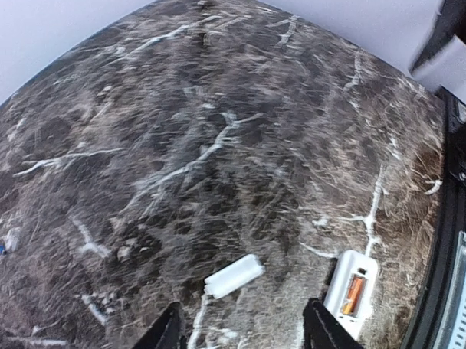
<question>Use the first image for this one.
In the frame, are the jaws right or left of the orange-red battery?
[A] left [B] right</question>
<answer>A</answer>
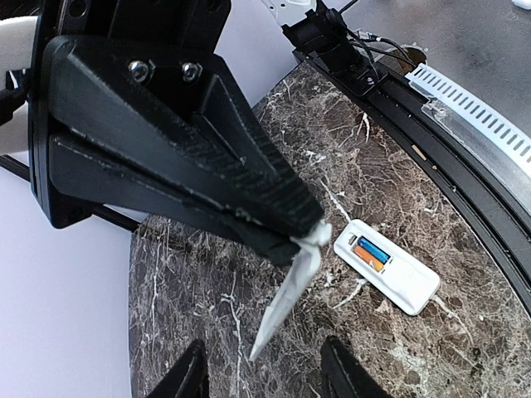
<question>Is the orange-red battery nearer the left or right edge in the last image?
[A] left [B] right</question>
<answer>B</answer>
